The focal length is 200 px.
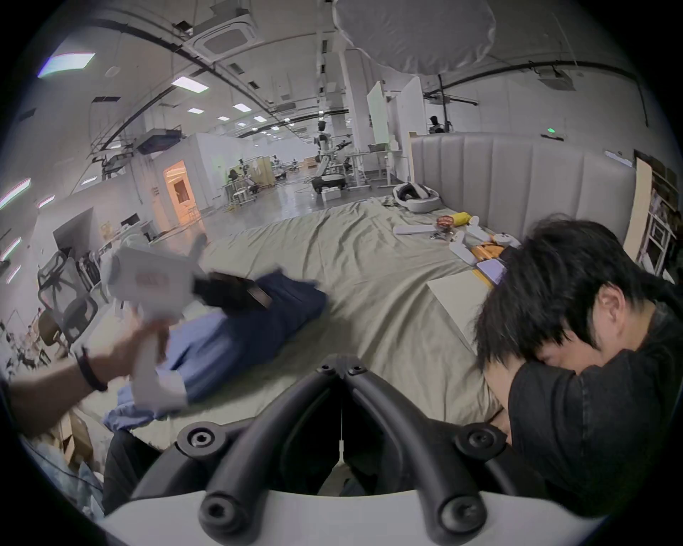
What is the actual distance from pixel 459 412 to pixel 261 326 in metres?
0.344

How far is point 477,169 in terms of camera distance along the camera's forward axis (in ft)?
1.817

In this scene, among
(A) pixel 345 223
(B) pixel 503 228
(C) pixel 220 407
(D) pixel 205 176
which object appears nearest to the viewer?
(C) pixel 220 407

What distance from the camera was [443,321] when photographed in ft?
1.163

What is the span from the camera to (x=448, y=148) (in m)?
0.668

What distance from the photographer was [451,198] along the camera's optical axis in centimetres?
76.7

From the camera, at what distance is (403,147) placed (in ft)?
10.144

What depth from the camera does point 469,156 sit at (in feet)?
1.861

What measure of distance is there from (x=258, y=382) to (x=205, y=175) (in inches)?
297.53

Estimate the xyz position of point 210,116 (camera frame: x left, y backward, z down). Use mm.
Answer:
(4578, -4618, -5486)

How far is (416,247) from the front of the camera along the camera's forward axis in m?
0.594

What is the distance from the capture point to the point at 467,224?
0.656 metres

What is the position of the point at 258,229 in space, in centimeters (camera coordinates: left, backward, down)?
(46.4, -105.0, -24.5)

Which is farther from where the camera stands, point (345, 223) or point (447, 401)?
point (345, 223)

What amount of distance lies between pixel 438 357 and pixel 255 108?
8.328 meters

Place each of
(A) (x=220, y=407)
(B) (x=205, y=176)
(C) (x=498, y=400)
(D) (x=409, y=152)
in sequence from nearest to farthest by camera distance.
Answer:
(C) (x=498, y=400) < (A) (x=220, y=407) < (D) (x=409, y=152) < (B) (x=205, y=176)

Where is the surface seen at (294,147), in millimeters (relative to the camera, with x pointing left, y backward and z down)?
(1669, -6114, -4435)

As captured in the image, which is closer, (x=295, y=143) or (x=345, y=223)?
(x=345, y=223)

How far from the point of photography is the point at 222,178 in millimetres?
5973

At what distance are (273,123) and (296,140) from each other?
3.659 feet

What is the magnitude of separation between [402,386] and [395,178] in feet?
14.986

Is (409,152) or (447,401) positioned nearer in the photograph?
(447,401)

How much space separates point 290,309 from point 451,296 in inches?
13.29
